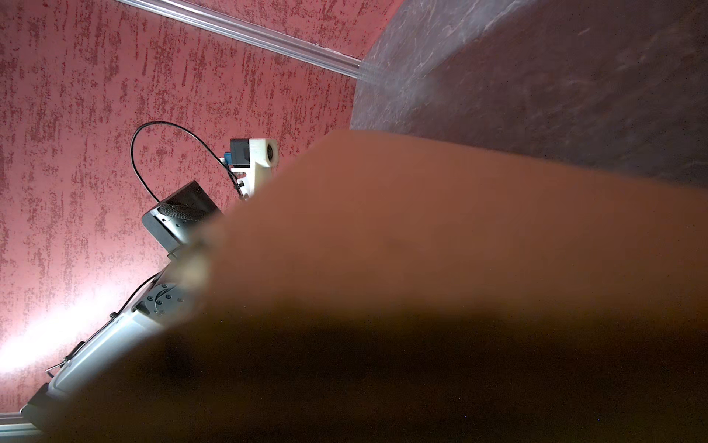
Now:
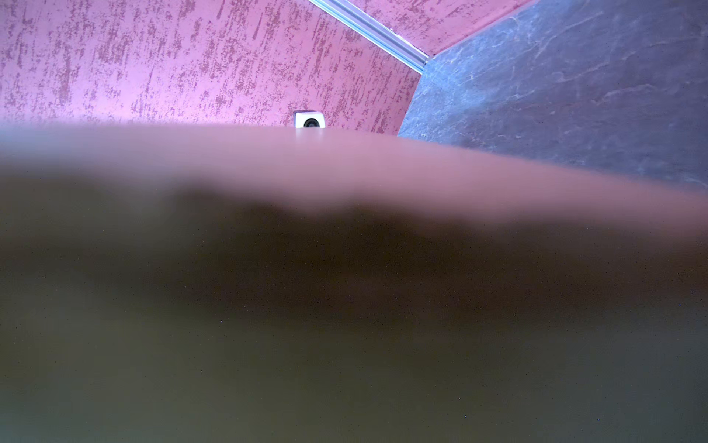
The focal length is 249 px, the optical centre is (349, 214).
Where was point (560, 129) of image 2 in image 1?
[456, 81]
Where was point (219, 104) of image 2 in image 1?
[161, 156]
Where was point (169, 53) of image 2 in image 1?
[101, 119]
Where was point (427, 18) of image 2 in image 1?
[342, 22]
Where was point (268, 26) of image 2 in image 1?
[195, 70]
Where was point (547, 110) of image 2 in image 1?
[443, 67]
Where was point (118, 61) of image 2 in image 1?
[51, 138]
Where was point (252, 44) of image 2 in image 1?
[183, 91]
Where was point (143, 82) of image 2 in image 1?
[80, 152]
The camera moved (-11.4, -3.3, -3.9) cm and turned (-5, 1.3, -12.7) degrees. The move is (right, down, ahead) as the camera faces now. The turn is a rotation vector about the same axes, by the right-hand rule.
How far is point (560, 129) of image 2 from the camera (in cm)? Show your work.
In image 1: (456, 81)
Lens distortion: small, but non-square pixels can throw off triangulation
Depth by eye ≈ 29.3 cm
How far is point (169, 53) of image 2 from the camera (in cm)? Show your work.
In image 1: (101, 119)
Lens distortion: small, but non-square pixels can throw off triangulation
Depth by eye ≈ 61.0 cm
